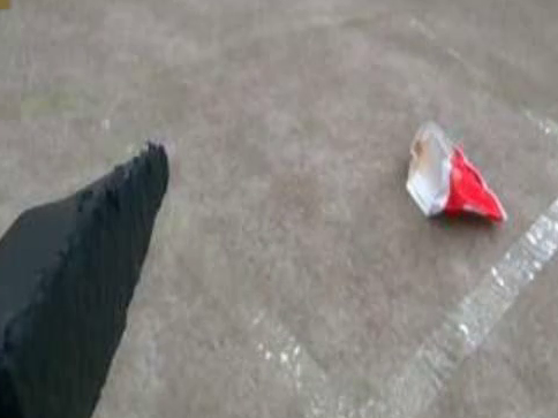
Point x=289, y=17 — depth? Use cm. That's 111.7cm.
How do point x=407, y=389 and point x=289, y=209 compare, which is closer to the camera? Point x=407, y=389 is closer.
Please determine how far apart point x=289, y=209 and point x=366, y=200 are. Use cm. 10.4cm or so.
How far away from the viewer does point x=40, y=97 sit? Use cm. I'd say 87.1cm.
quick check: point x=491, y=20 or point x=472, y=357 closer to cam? That would be point x=472, y=357.
